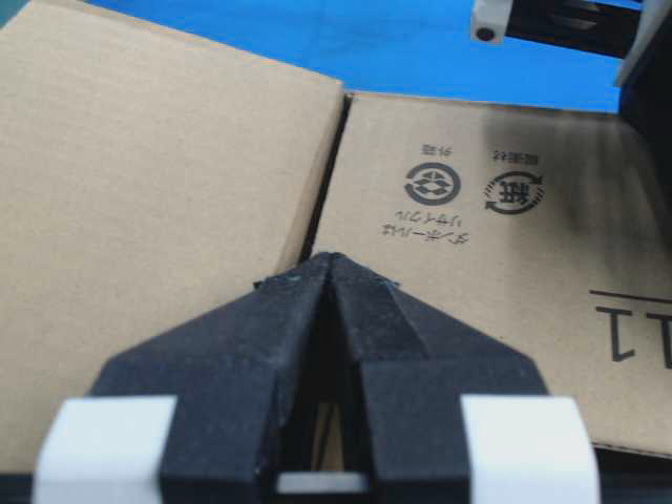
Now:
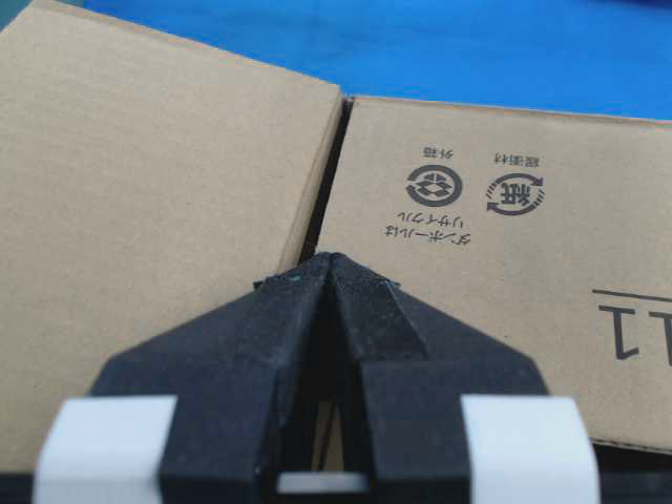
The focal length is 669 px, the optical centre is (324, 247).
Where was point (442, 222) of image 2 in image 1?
[440, 221]
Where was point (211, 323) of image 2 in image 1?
on the gripper
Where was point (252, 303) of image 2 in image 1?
on the gripper
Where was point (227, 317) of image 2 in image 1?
on the gripper
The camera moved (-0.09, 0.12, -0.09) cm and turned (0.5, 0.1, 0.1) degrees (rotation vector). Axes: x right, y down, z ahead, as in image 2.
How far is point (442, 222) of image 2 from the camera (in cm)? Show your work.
Same point in image 1: (440, 221)
Lens distortion: small
Without the rotation = (440, 221) rotated by (-0.5, -0.1, -0.1) degrees = (439, 227)
Parallax in y = 227 - 222 = 5 px, too small to triangulate
Depth: about 17.6 cm
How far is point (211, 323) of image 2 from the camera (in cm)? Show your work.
Same point in image 1: it moves with the camera, so can't triangulate
Depth: about 9.7 cm
